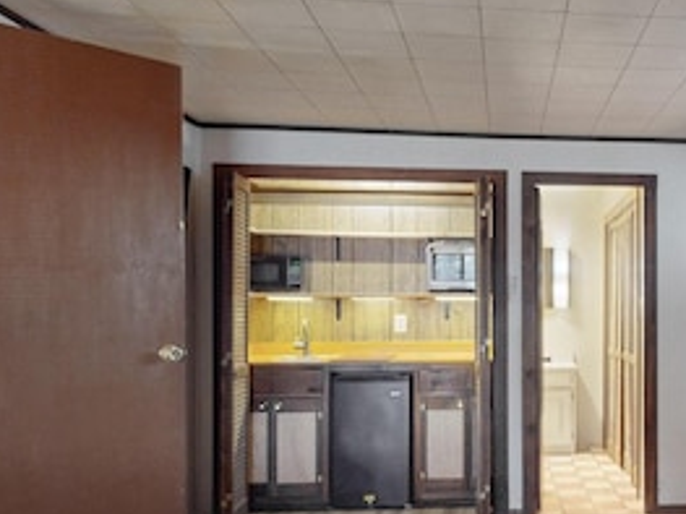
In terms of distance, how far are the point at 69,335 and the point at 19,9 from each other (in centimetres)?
121

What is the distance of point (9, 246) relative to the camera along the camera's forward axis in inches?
109

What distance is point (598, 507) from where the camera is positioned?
3.86 meters

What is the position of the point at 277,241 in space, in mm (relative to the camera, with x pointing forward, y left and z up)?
(4965, 371, 87)

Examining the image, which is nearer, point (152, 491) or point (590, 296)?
point (152, 491)

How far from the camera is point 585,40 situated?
254 centimetres

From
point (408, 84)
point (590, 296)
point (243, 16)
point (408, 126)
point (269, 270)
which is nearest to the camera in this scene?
point (243, 16)

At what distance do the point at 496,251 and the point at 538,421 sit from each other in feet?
3.45

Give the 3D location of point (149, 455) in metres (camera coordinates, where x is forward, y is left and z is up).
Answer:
(2.98, 0.72, -0.82)

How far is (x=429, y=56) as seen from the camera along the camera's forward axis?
2.89 m

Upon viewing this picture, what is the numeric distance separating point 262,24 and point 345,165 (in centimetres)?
146

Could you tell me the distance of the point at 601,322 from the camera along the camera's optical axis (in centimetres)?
562

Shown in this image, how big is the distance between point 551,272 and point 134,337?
154 inches

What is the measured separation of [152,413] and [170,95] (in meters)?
1.31

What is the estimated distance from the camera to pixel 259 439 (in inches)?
170

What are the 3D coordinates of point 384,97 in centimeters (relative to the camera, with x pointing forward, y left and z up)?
(352, -25, 79)

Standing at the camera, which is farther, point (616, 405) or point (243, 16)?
point (616, 405)

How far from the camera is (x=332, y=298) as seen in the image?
4892 mm

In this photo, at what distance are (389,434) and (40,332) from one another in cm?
210

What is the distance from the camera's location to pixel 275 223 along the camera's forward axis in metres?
4.96

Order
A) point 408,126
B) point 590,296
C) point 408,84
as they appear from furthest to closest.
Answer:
point 590,296 > point 408,126 > point 408,84

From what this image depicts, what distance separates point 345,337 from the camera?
4.90m

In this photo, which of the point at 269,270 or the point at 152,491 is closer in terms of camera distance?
the point at 152,491
